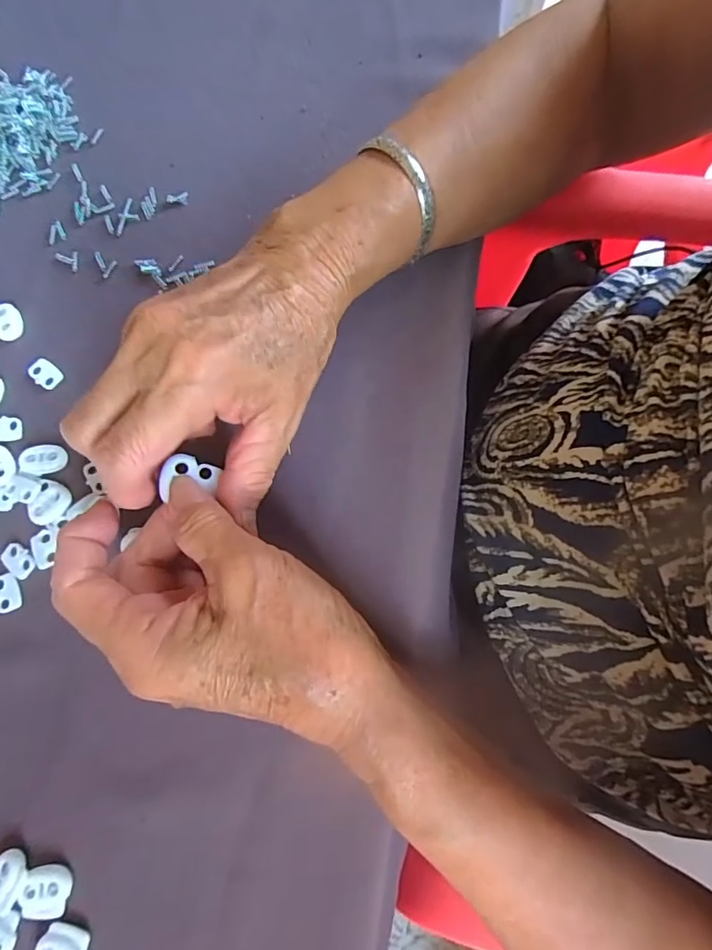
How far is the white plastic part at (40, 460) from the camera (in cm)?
26.3
